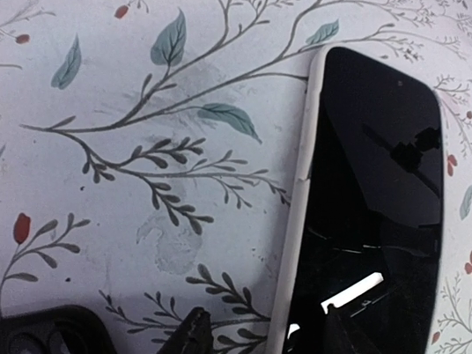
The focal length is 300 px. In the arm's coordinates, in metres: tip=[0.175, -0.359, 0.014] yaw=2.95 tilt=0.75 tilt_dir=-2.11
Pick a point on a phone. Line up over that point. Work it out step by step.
Phone: pixel (361, 254)
Spot straight below the gripper: (266, 319)
Error right in the picture ≈ 0.036 m
Error up in the picture ≈ 0.021 m
Picture right, in the arm's axes = (cos(yaw), sin(yaw)) = (cos(2.95), sin(2.95)) = (-0.982, 0.190)
Picture up, in the arm's axes = (-sin(yaw), cos(yaw)) = (-0.190, -0.982)
Move = error right * picture right + error up * picture up = 0.036 * (-0.982, 0.190) + 0.021 * (-0.190, -0.982) = (-0.039, -0.014) m
New position = tip + move = (0.175, -0.359) + (-0.039, -0.014) = (0.136, -0.373) m
Distance to move = sqrt((-0.039)^2 + (-0.014)^2) = 0.041 m
Lined up already (within 0.02 m)? 0.041 >= 0.02, so no
